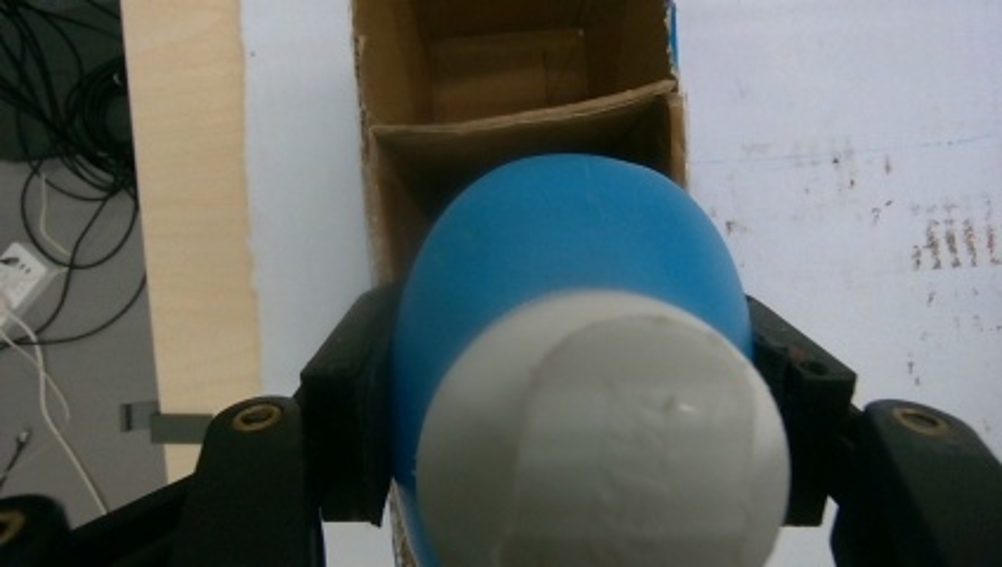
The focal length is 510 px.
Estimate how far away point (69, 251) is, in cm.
92.9
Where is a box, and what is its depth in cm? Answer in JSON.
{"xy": [499, 81], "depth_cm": 31.0}
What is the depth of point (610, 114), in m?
0.16
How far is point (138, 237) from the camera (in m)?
0.92
